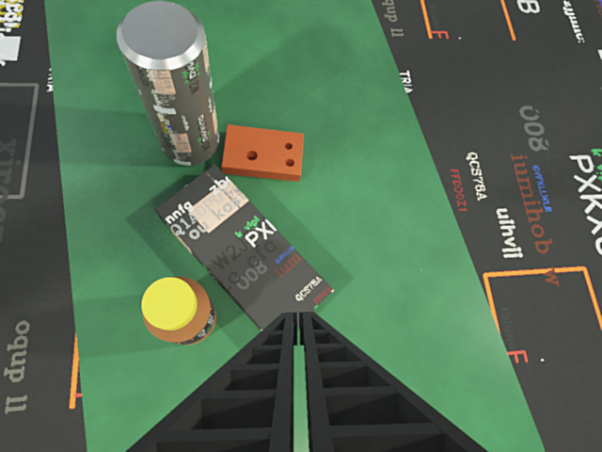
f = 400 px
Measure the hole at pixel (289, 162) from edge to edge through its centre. 0.8 cm
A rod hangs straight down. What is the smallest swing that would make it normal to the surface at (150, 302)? 0 degrees
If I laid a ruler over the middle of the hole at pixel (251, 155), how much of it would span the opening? 1.0 cm
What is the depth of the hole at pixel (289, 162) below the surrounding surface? 0.8 cm
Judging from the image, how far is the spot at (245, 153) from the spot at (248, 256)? 9.7 cm
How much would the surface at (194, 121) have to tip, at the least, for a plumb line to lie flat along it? 0 degrees
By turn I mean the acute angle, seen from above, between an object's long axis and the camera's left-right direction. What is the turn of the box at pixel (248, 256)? 46 degrees
